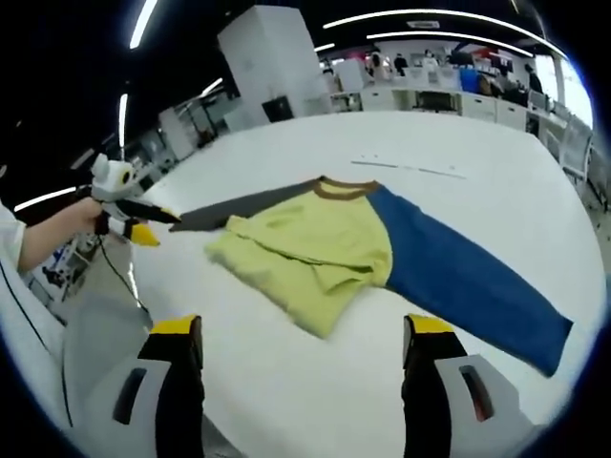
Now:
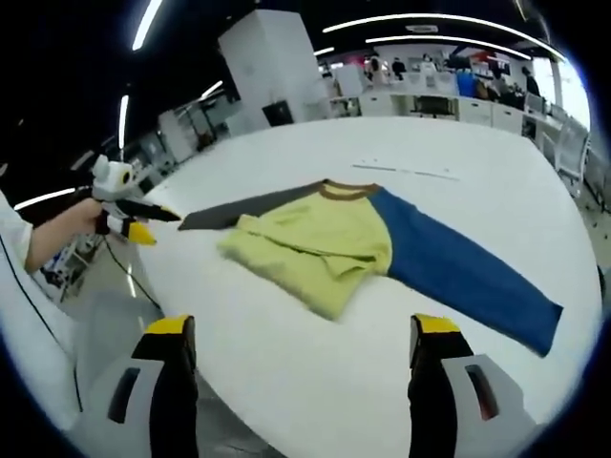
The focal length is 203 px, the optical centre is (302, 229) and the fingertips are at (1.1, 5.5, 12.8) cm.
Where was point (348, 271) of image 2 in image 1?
[341, 284]
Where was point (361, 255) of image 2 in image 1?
[356, 265]
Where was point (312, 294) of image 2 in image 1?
[300, 308]
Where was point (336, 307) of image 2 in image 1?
[327, 323]
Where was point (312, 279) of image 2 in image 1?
[301, 290]
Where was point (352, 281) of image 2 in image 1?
[346, 295]
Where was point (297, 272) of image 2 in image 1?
[285, 282]
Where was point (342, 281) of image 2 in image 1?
[334, 295]
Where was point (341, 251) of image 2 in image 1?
[334, 259]
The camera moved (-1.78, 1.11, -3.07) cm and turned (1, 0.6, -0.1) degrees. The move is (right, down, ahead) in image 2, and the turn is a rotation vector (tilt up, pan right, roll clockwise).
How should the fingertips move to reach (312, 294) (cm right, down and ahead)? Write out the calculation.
In image 1: (300, 308)
Lens distortion: too large to triangulate
Estimated depth ≈ 25.0 cm
Right of the camera ≈ 1.3 cm
Down from the camera ≈ 8.3 cm
Offset = (right, down, depth) − fingertips = (1.3, 8.3, 25.0) − (1.1, 5.5, 12.8) = (0.2, 2.8, 12.2) cm
Between the fingers? no
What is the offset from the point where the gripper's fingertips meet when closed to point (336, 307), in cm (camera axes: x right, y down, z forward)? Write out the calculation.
In image 1: (327, 323)
Lens distortion: too large to triangulate
Estimated depth ≈ 23.3 cm
Right of the camera ≈ 4.2 cm
Down from the camera ≈ 9.6 cm
Offset = (right, down, depth) − fingertips = (4.2, 9.6, 23.3) − (1.1, 5.5, 12.8) = (3.1, 4.1, 10.5) cm
Between the fingers? no
